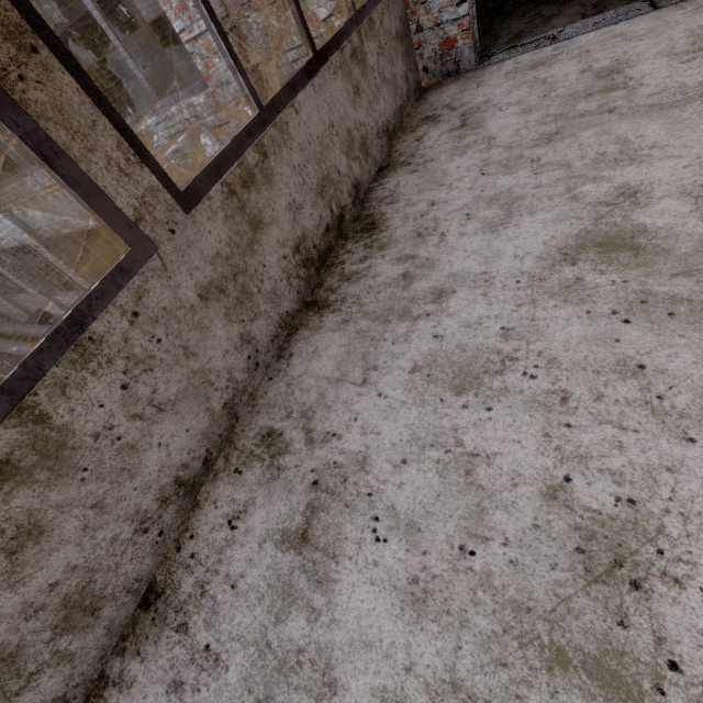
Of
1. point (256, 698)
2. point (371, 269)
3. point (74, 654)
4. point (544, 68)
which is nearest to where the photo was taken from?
point (256, 698)

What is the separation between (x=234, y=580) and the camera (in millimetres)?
1311

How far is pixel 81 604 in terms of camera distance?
4.05 feet

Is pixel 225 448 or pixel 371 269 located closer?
pixel 225 448

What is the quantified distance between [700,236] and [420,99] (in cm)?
292

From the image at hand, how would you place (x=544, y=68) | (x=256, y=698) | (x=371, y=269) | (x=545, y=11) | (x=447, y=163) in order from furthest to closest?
(x=545, y=11) > (x=544, y=68) > (x=447, y=163) > (x=371, y=269) > (x=256, y=698)

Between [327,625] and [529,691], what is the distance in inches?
22.4

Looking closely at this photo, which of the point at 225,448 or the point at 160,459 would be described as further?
the point at 225,448

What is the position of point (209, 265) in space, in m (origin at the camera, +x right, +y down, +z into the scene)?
(-0.64, -0.39, 1.58)

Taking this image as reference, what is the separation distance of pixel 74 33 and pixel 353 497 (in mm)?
23642

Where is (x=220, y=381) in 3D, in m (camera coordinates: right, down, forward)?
(-0.63, 0.14, 1.68)

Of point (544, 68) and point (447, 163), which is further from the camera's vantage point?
point (544, 68)

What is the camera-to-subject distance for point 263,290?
1.88m

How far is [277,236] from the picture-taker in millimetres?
1940

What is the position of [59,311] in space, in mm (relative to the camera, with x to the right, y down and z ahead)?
(-11564, -1590, 13938)

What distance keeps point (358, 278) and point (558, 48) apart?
9.08ft

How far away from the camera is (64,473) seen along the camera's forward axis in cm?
117

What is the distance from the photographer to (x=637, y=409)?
1.13 m

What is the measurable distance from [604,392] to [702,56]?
7.98 feet

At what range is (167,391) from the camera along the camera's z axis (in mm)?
1454

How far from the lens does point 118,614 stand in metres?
1.34

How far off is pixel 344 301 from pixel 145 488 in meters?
1.30

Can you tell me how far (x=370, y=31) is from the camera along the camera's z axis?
8.66 feet
